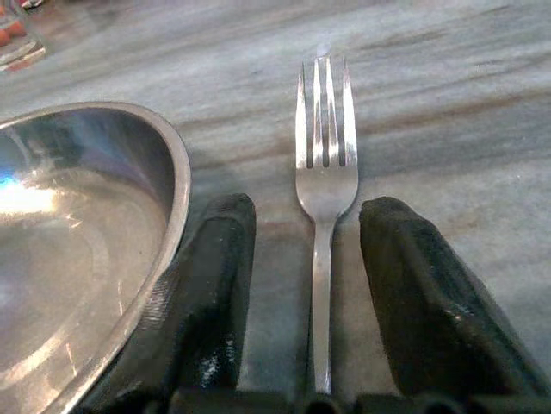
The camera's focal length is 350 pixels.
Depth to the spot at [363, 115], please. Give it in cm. About 15.3 centimetres.
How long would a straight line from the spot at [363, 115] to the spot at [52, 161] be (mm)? I get 138 millimetres.
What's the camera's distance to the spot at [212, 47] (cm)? Maybe 25.0 centimetres.
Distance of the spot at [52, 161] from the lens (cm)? About 15.3 centimetres.
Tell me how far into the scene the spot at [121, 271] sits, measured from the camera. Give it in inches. About 4.8 inches from the camera.
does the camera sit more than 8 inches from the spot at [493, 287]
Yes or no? No
